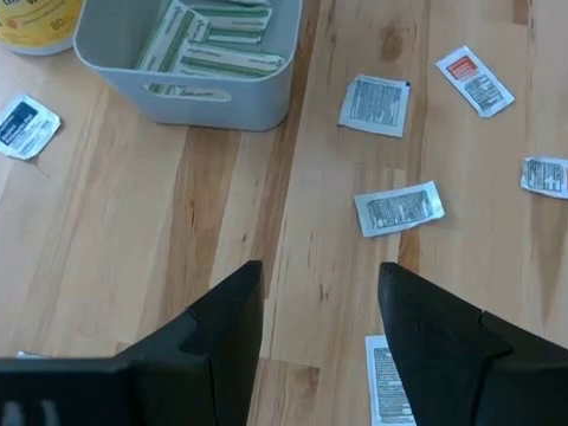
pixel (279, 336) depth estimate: 266 millimeters.
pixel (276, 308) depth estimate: 271 millimeters.
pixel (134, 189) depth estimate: 300 millimeters.
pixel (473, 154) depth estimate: 292 millimeters.
